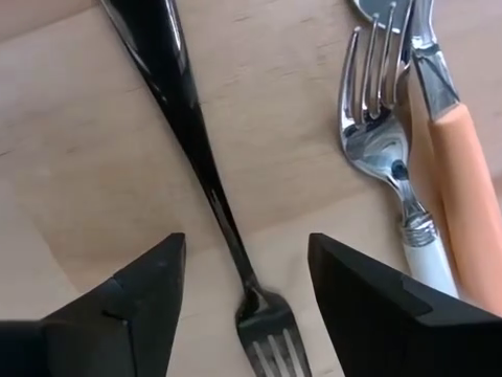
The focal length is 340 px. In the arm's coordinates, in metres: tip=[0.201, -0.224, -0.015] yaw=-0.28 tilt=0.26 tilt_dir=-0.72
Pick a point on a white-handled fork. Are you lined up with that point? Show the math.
White-handled fork: at (396, 167)
Spot straight below the gripper: (247, 246)
Gap right in the picture ≈ 0.048 m
Gap up in the picture ≈ 0.025 m
Picture right, in the arm's axes = (cos(yaw), sin(yaw)) = (cos(-0.28), sin(-0.28)) = (0.961, -0.276)
Picture up, in the arm's axes = (-sin(yaw), cos(yaw)) = (0.276, 0.961)
Move = gap right × picture right + gap up × picture up = 0.048 × (0.961, -0.276) + 0.025 × (0.276, 0.961) = (0.053, 0.011) m
New position = tip + move = (0.201, -0.224) + (0.053, 0.011) = (0.254, -0.213) m
Distance to move = √(0.053² + 0.011²) = 0.054 m
Lined up (within 0.02 m)? 0.054 ≥ 0.02, so no
